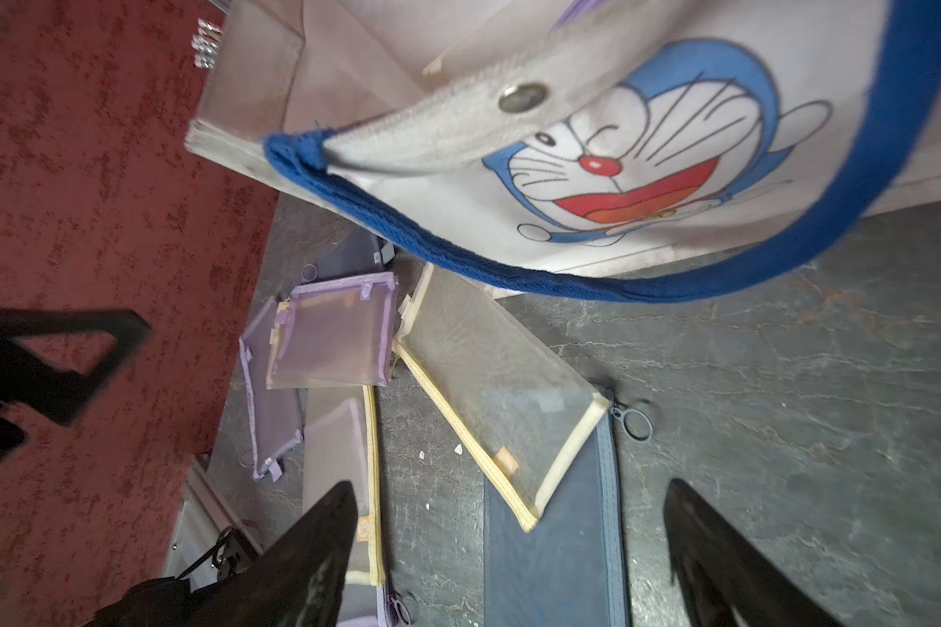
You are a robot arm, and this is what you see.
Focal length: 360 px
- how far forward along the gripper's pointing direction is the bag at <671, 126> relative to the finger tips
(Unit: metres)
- 0.079 m
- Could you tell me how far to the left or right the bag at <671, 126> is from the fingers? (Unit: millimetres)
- right 59 mm
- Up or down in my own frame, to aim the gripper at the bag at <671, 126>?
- up
